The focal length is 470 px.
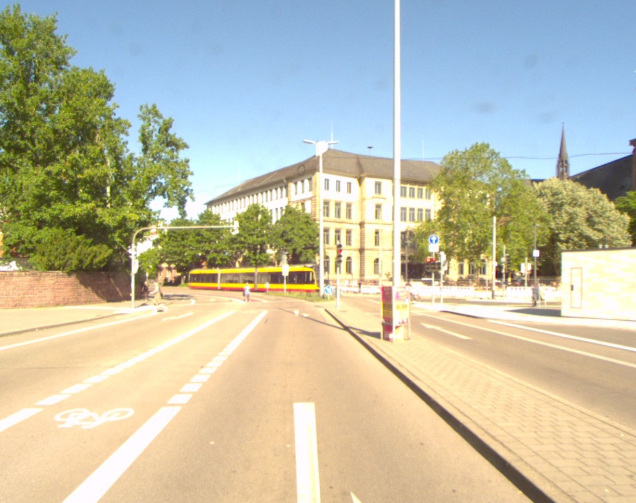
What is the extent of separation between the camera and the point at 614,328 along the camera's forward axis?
16.6 metres

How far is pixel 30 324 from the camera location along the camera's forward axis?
18.1m

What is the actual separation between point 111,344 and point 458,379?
10019 mm

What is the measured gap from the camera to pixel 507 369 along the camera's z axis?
28.8 feet

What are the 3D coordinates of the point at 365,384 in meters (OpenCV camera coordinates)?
(0.73, 2.14, 7.51)

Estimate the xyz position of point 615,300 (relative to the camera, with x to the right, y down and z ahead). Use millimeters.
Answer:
(11524, 1947, 19061)

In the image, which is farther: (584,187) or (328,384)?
(584,187)

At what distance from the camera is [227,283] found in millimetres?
70071

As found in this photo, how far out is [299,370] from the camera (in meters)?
8.81

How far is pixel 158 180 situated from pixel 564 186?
55608mm

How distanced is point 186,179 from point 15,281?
1588cm

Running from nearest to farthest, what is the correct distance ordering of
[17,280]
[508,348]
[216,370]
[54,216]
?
[216,370], [508,348], [17,280], [54,216]

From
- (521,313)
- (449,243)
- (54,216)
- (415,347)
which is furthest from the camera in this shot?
(449,243)

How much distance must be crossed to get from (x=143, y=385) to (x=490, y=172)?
6998 cm

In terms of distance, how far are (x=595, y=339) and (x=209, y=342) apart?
1121 centimetres

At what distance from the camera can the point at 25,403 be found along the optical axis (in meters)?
6.54

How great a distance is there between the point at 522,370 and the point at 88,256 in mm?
28760

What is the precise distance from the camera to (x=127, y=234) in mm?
32806

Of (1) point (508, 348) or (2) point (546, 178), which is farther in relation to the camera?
(2) point (546, 178)

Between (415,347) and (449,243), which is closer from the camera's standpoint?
(415,347)

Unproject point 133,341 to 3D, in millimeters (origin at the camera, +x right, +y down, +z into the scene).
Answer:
(-5602, 2710, 13805)

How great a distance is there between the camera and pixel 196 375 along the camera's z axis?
8.51 m

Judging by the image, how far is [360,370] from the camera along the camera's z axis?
8.72m
